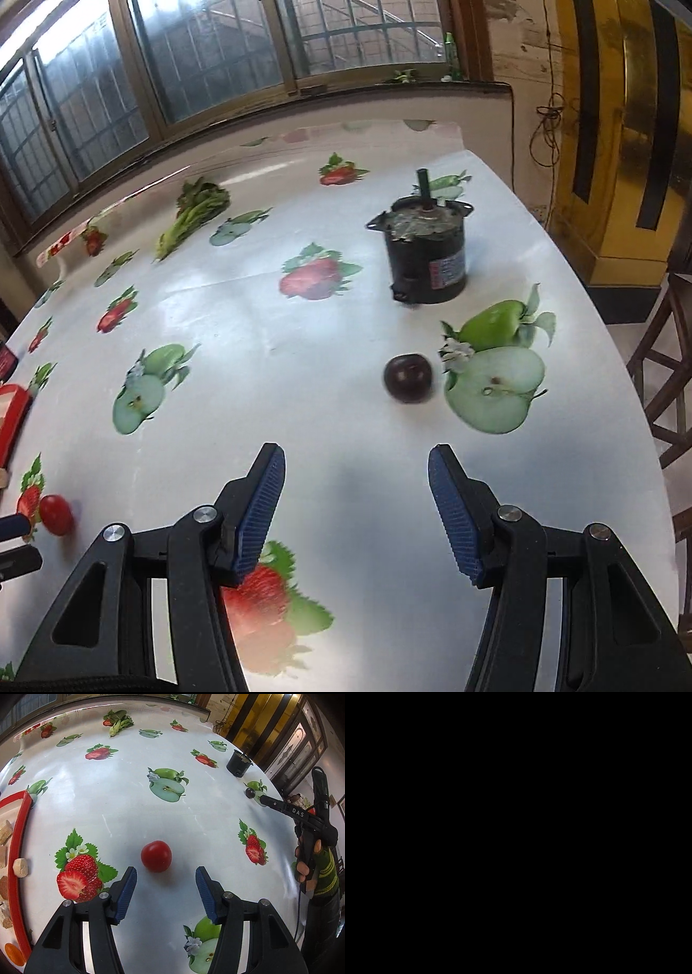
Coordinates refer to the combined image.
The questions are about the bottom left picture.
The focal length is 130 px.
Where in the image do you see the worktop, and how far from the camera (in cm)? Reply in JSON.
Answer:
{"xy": [129, 806], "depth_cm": 17.6}

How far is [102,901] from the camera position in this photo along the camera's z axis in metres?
0.07

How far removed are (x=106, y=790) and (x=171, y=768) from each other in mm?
141

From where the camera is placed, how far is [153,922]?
0.12 m

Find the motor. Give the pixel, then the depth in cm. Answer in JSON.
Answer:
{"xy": [238, 763], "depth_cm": 27.7}

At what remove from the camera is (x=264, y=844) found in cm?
21.0

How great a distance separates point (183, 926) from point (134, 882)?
2.97 inches

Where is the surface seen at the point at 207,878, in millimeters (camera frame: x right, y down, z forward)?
(32, 34, 95)

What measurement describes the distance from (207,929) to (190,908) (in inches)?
1.47

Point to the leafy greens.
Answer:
(118, 722)

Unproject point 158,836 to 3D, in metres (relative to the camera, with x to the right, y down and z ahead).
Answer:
(-0.009, 0.002, 0.165)

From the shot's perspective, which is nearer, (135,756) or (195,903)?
(195,903)

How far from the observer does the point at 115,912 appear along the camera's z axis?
2.59 inches

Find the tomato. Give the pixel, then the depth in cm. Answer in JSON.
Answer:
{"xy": [156, 856], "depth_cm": 12.7}

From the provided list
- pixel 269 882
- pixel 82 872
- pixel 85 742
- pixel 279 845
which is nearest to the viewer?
pixel 82 872

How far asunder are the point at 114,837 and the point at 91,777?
0.12m

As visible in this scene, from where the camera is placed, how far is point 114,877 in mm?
130

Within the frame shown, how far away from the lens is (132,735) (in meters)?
0.29

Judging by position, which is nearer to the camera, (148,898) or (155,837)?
(148,898)

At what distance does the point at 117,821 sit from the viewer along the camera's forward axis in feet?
0.53

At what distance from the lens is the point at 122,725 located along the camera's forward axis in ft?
0.97

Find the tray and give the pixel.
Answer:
(15, 831)

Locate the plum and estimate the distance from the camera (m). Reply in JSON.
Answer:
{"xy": [251, 793], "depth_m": 0.261}
